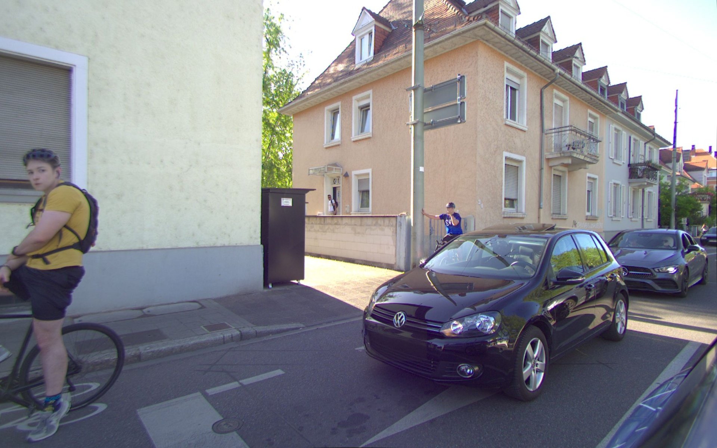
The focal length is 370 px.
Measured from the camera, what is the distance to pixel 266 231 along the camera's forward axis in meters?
7.54

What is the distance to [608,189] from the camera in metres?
20.5

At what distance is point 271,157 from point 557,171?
1956cm

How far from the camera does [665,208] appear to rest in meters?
30.9

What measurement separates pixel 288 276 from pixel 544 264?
5.12 metres

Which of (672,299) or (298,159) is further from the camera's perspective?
(298,159)

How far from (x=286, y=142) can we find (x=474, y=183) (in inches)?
822

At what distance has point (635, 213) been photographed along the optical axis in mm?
23710

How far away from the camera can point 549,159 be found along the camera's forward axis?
15600 millimetres

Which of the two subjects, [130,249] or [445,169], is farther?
[445,169]

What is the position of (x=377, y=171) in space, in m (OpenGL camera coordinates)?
(1.00, 1.94, -15.67)

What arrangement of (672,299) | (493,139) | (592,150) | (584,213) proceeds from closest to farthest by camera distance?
(672,299) < (493,139) < (592,150) < (584,213)

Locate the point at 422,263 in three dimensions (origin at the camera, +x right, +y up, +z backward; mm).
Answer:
(862, -530, -4629)

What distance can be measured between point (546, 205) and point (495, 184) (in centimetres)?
412

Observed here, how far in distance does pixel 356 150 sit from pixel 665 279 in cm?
1181

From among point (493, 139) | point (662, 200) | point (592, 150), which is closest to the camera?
point (493, 139)

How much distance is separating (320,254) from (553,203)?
33.8 feet

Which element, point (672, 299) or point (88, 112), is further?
point (672, 299)

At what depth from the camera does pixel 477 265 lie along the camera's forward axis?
5277mm

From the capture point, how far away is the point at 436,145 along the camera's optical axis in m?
13.4

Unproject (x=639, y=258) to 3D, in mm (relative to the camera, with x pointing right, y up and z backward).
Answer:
(6123, -793, -7937)

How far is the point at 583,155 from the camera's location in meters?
15.4

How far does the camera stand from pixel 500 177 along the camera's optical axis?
13.0 metres
